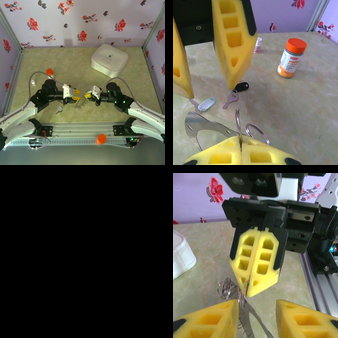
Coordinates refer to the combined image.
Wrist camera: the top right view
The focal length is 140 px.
Q: What's the left-right separation from the fingertips to the pale-headed key seen at (205,103) (inches)?
A: 3.2 inches to the left
Q: Please estimate how far the pale-headed key seen at (205,103) lies ahead of the gripper tips along its pointing axis. In inches, please.
A: 8.9 inches
Q: How much further along its pointing direction must the tool tip go to reach the level of the black-headed key seen at (241,87) (inches)?
A: 11.0 inches
